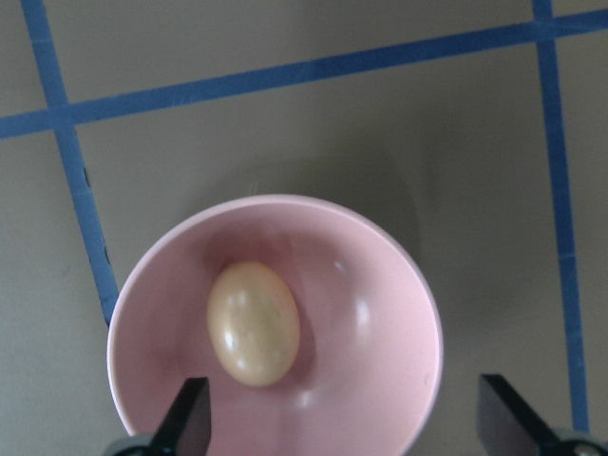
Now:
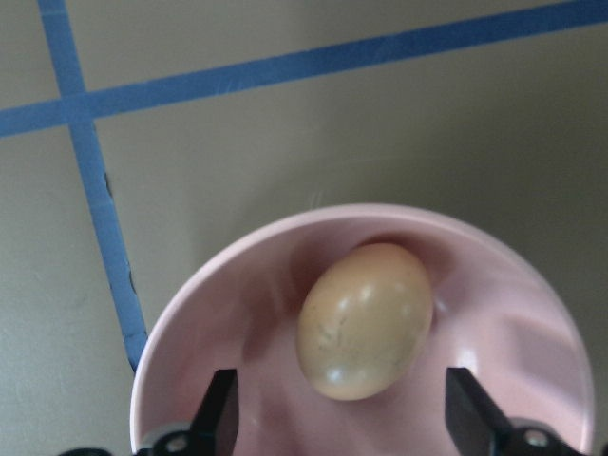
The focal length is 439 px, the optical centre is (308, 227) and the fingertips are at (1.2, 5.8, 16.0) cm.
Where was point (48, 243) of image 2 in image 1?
[38, 224]
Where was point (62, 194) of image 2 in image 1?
[49, 185]
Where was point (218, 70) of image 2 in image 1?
[173, 87]
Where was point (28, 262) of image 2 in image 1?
[20, 240]
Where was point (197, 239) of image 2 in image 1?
[159, 220]
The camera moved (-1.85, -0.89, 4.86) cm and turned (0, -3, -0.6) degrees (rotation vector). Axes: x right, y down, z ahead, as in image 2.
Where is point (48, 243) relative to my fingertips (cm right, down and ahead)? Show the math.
In image 1: (38, 224)
Lens distortion: small
Without the rotation = (38, 224) rotated by (0, 3, 0.6) degrees = (69, 221)
Disparity in y = 221 - 243 = -22 px
Pixels from centre = 221 - 227 = -6 px
Depth = (focal length * move down - pixels from centre * move ahead) / disparity = (439 * (-0.89) - (-6) * 4.86) / (-22) = (-390.71 - (-29.16)) / (-22) = -361.55 / (-22) = 16.4 cm
Right of the camera = (x - centre x) * depth / focal length = (48 - 308) * 16.4 / 439 = -9.7 cm
Down from the camera = (y - centre y) * depth / focal length = (243 - 227) * 16.4 / 439 = 0.6 cm
Offset = (right, down, depth) - fingertips = (-9.7, 0.6, 16.4) - (1.2, 5.8, 16.0) = (-10.9, -5.2, 0.4) cm
Between the fingers? no
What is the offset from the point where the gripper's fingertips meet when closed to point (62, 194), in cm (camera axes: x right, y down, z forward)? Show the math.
In image 1: (49, 185)
Lens distortion: small
Without the rotation = (49, 185) rotated by (0, 3, 0.6) degrees = (80, 184)
Disparity in x = 80 - 62 = 18 px
Pixels from centre = 80 - 308 = -228 px
Depth = (focal length * move right - pixels from centre * move ahead) / disparity = (439 * (-1.85) - (-228) * 4.86) / 18 = (-812.15 - (-1108.08)) / 18 = 295.93 / 18 = 16.4 cm
Right of the camera = (x - centre x) * depth / focal length = (62 - 308) * 16.4 / 439 = -9.2 cm
Down from the camera = (y - centre y) * depth / focal length = (194 - 227) * 16.4 / 439 = -1.2 cm
Offset = (right, down, depth) - fingertips = (-9.2, -1.2, 16.4) - (1.2, 5.8, 16.0) = (-10.4, -7.0, 0.4) cm
Between the fingers? no
